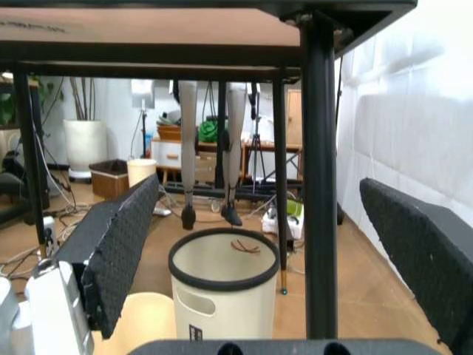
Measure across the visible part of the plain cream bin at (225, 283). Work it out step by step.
Actual size ≈ 18.9 cm
Edge pixels: (172, 285), (274, 282)
Size in pixels = √((274 - 172)² + (285 - 282)²) = 102 px
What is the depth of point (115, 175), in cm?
222.3
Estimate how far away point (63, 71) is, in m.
1.02
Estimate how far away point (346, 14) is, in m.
0.29
